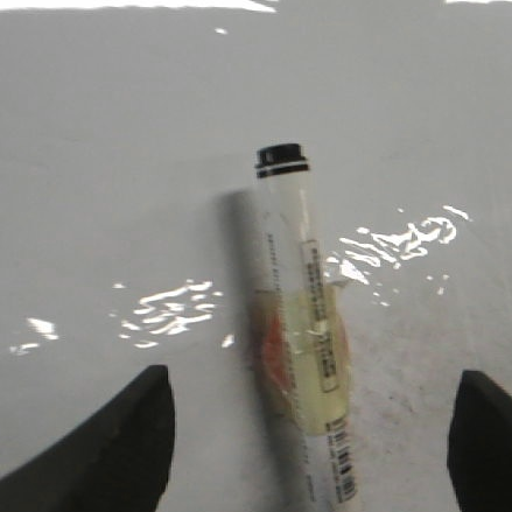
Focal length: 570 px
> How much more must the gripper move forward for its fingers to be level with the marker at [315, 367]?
About 45 millimetres.
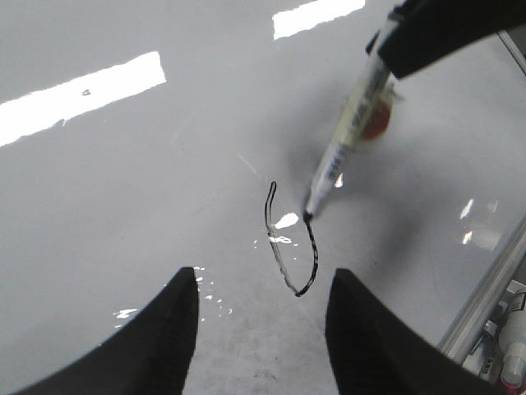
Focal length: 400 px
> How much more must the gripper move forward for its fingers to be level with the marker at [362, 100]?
About 128 millimetres.
